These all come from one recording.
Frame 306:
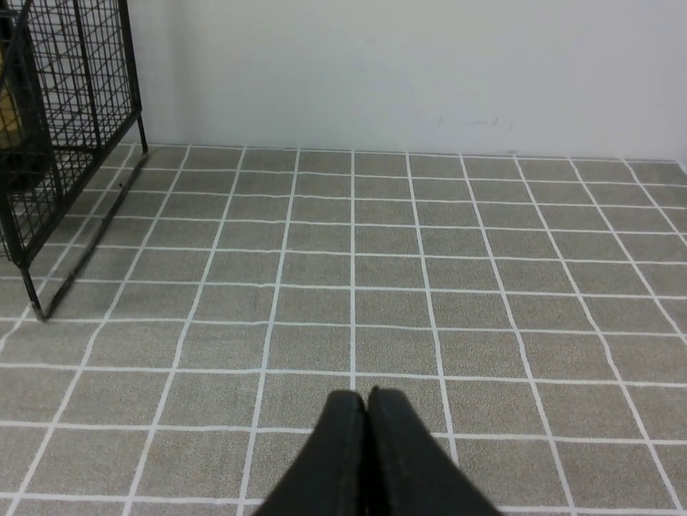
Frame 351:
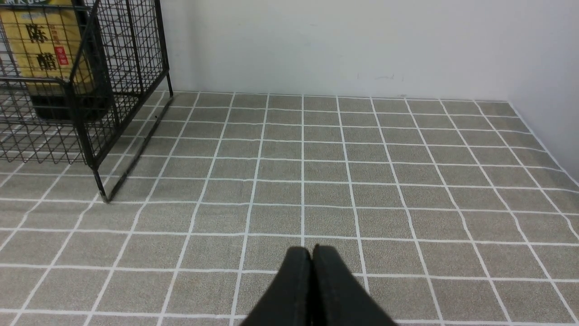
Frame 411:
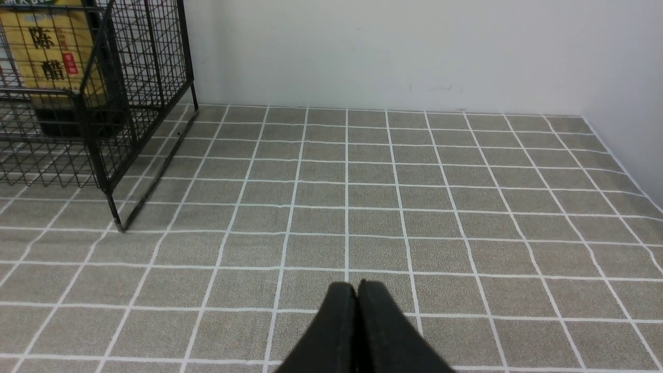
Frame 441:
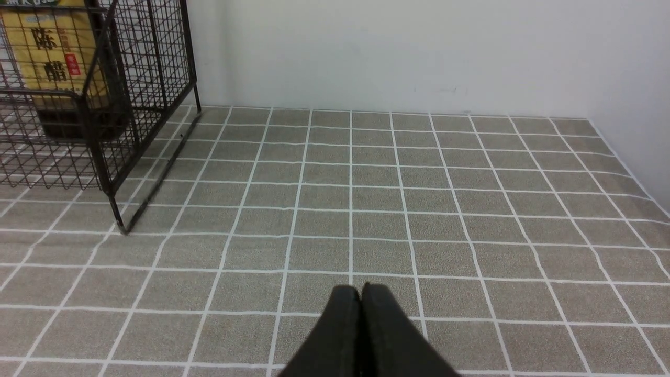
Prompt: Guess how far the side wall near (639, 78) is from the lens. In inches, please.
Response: I'd say 21.9 inches.

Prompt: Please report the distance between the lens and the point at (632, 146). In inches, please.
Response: About 21.8 inches from the camera.

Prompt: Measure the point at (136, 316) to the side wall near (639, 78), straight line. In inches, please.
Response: Best guess: 22.8 inches.

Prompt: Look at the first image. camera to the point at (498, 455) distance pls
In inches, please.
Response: About 12.0 inches.

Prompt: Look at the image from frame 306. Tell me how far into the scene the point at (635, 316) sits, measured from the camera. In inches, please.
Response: Somewhere near 15.8 inches.

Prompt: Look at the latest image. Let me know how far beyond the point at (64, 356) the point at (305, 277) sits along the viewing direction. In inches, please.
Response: Depth difference is 2.5 inches.

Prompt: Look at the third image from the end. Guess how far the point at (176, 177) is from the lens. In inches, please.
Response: The camera is 16.2 inches from the point at (176, 177).

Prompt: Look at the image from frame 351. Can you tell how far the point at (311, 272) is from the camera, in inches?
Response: 3.8 inches or so.

